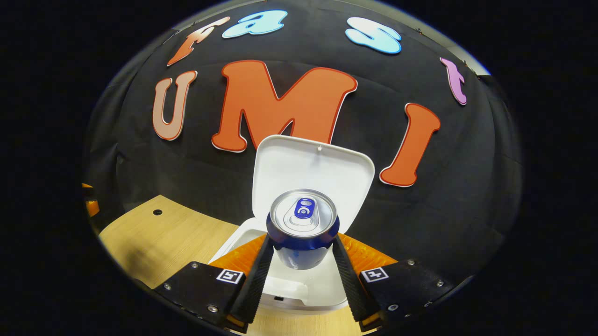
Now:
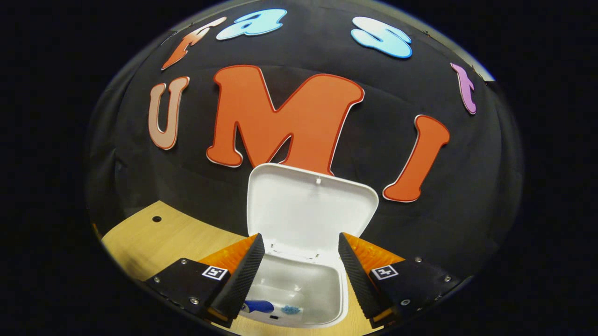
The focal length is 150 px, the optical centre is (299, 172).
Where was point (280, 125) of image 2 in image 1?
[283, 112]
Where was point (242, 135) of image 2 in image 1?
[247, 121]
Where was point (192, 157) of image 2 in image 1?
[197, 147]
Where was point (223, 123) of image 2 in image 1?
[229, 111]
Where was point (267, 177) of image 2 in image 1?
[272, 149]
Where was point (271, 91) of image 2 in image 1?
[274, 82]
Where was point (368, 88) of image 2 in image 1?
[361, 80]
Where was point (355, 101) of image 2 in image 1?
[349, 90]
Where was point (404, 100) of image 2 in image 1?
[394, 90]
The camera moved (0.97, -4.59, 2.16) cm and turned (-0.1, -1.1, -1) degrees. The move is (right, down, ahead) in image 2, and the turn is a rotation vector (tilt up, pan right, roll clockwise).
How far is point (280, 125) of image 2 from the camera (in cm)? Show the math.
In image 1: (283, 112)
Lens distortion: too large to triangulate
Estimated depth ≈ 28.1 cm
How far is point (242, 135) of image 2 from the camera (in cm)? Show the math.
In image 1: (247, 121)
Lens distortion: too large to triangulate
Estimated depth ≈ 29.6 cm
